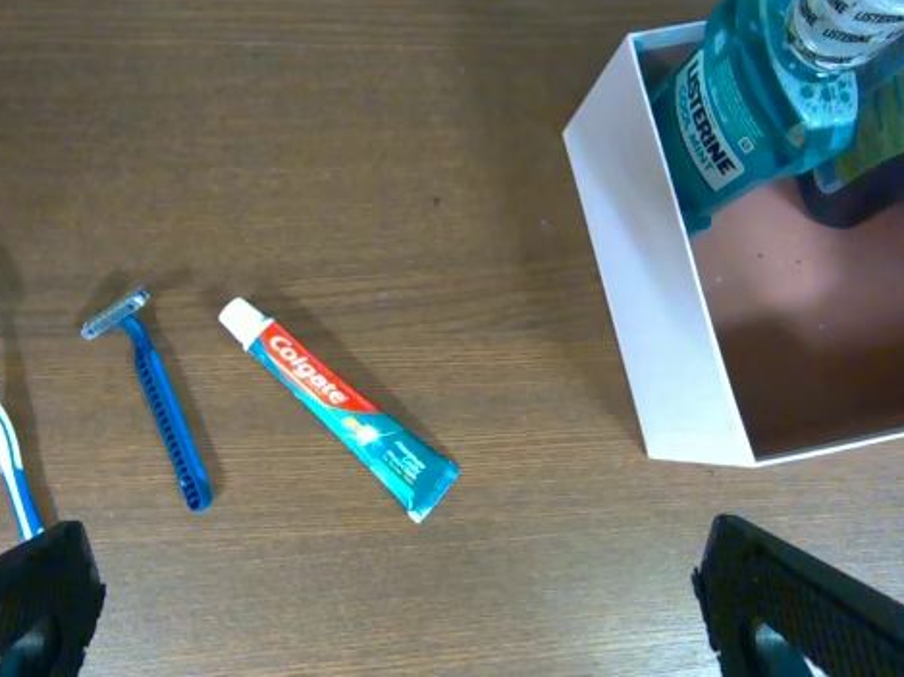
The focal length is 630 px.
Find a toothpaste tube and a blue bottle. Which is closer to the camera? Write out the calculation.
Toothpaste tube: at (413, 471), depth ≈ 31.5 cm
Blue bottle: at (756, 105), depth ≈ 23.4 cm
Depths: 23.4 < 31.5
Closer: blue bottle
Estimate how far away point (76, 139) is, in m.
0.34
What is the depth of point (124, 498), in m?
0.32
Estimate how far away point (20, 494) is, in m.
0.30
